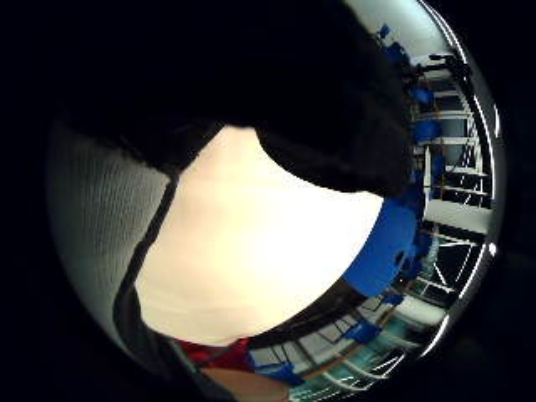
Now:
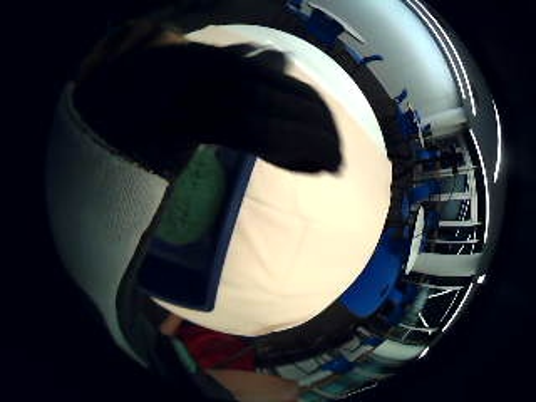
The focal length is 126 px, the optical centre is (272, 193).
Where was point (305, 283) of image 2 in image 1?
[230, 288]
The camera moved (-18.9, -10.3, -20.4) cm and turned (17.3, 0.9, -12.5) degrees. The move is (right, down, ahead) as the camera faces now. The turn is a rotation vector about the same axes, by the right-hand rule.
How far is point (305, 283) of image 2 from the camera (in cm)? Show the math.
In image 1: (230, 288)
Lens distortion: too large to triangulate
Depth by eye ≈ 30.6 cm
